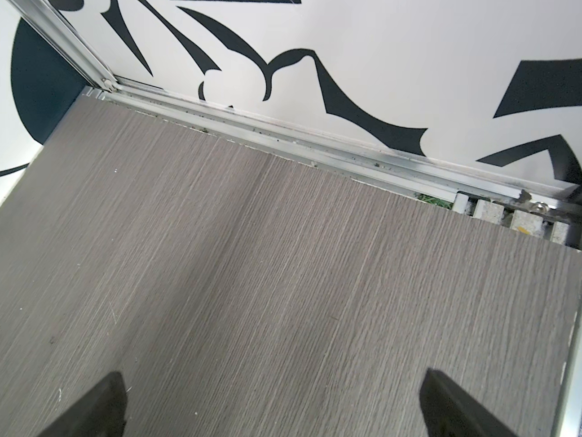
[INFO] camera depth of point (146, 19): 0.365 metres.
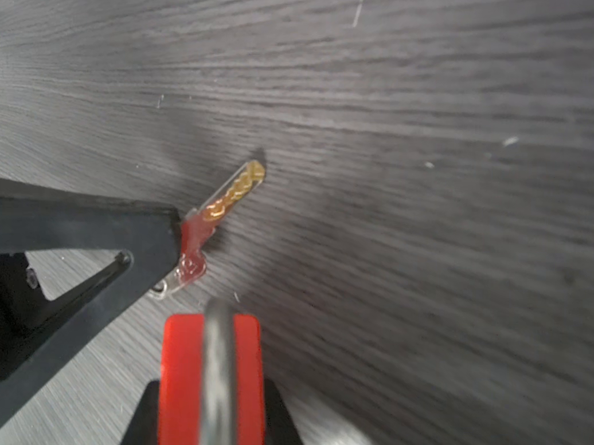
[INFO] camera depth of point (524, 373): 0.085 metres.
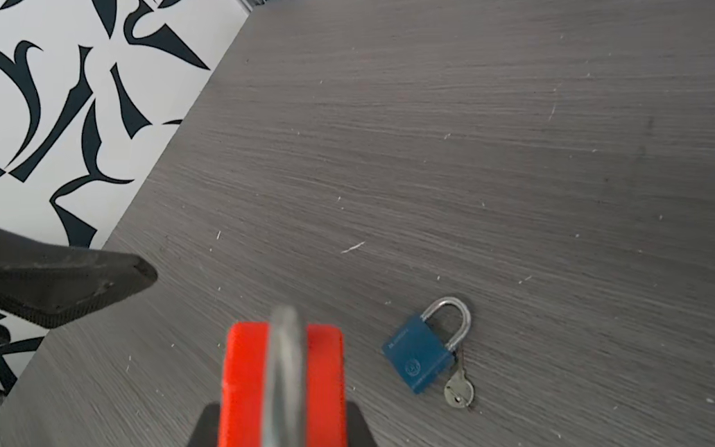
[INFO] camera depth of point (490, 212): 0.373 metres.
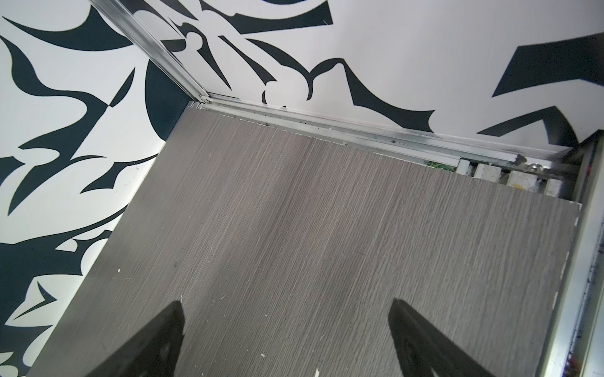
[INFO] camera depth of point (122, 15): 0.437 metres.
